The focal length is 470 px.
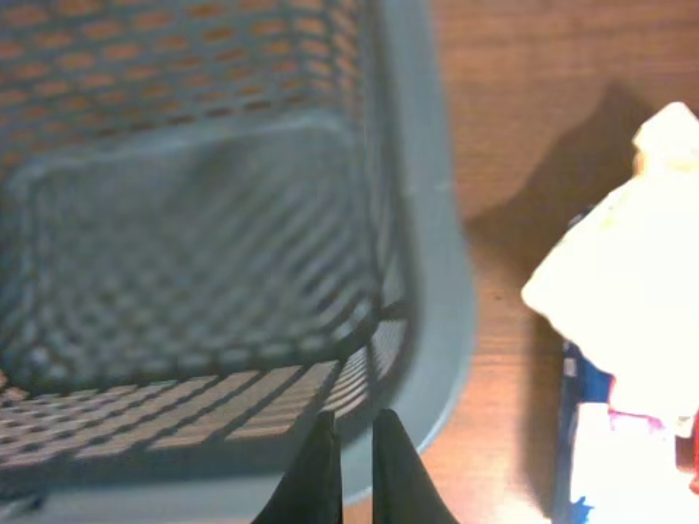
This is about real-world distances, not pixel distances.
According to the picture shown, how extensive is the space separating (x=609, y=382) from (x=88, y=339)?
0.448m

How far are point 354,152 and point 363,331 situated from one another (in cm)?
16.2

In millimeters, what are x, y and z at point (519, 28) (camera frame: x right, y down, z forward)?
(168, -231, 460)

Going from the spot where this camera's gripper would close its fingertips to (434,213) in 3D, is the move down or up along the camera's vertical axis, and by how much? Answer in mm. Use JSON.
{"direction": "up", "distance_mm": 51}

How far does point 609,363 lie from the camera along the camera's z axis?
33.7cm

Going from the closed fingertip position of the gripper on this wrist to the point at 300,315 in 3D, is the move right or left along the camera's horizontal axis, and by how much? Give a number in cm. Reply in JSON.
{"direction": "left", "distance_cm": 4.5}

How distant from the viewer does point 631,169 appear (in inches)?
16.81

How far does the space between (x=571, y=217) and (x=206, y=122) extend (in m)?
0.346

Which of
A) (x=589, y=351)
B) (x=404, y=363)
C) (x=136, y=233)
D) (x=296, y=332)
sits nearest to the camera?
(x=404, y=363)

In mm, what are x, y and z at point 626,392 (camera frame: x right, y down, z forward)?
(206, 97, 344)

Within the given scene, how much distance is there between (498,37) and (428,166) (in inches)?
14.54

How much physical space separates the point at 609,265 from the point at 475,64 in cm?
23.5

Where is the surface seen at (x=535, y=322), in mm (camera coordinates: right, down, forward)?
(167, 54, 420)

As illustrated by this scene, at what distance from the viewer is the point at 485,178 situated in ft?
1.453

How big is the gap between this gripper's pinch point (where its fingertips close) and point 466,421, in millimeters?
352

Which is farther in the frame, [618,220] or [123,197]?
[123,197]

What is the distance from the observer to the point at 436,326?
158 mm

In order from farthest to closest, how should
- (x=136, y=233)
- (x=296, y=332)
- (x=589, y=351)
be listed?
(x=136, y=233)
(x=296, y=332)
(x=589, y=351)

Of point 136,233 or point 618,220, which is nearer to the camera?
point 618,220

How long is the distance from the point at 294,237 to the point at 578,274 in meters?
0.238

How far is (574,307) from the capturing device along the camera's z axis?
34.3cm

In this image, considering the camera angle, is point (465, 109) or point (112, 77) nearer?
point (112, 77)

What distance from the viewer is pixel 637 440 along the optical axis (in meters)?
0.344

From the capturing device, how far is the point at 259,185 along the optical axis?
441 millimetres

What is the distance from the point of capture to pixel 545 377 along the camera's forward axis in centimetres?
41.3

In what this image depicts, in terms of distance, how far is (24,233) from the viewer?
465 millimetres

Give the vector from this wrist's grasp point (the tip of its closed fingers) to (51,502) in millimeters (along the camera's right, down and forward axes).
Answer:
(-107, 51, 74)
